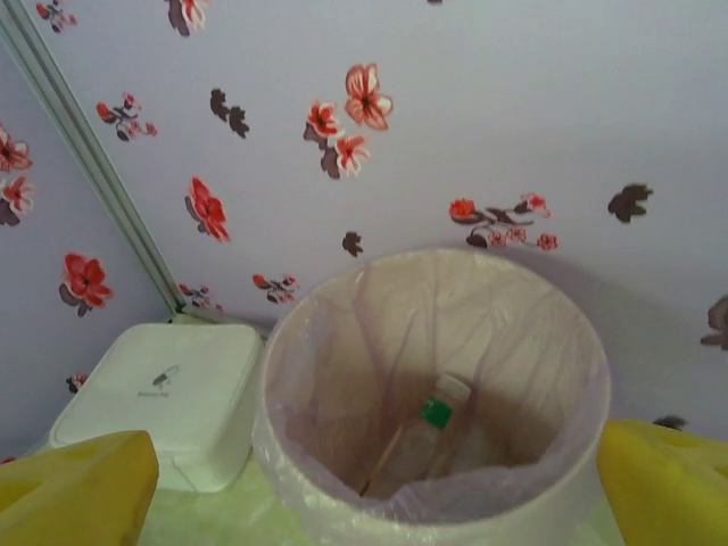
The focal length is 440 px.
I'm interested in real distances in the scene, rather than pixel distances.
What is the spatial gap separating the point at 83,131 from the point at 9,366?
1.293 feet

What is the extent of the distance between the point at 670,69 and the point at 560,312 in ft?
0.68

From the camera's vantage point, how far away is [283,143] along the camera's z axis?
55.6cm

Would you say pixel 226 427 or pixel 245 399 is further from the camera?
pixel 245 399

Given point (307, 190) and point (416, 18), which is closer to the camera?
point (416, 18)

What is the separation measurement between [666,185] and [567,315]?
15.0cm

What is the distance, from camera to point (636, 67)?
346mm

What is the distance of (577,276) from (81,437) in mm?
653

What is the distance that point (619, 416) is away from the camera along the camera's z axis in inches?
22.81

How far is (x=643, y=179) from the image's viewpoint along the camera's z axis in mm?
393

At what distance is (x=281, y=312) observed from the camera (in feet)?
2.61

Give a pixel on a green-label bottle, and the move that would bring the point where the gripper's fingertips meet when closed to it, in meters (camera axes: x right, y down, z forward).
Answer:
(438, 427), offset (0.078, 0.136, 0.404)

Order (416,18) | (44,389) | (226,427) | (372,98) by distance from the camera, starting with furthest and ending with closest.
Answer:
(44,389) → (226,427) → (372,98) → (416,18)

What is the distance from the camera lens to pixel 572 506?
0.27 metres

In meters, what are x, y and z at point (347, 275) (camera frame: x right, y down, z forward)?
(-0.019, 0.002, 0.430)

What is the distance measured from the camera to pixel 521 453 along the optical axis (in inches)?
19.44

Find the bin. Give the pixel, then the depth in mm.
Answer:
[330,341], 436 mm

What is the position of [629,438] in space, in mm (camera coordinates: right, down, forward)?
(49, 31, 82)

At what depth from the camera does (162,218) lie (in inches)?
31.01
